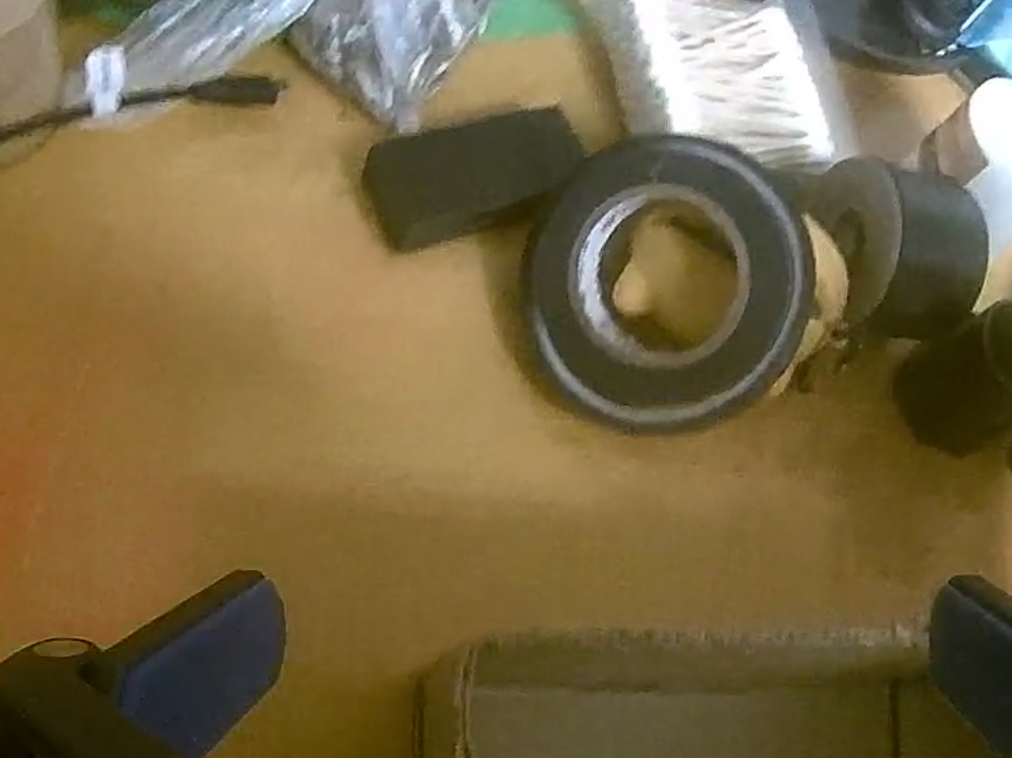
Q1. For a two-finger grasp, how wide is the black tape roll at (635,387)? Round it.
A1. roughly 7cm

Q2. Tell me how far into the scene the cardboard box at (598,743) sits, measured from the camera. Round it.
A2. roughly 22cm

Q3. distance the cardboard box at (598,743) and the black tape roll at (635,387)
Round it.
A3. roughly 9cm

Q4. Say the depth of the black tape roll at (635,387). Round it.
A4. roughly 26cm

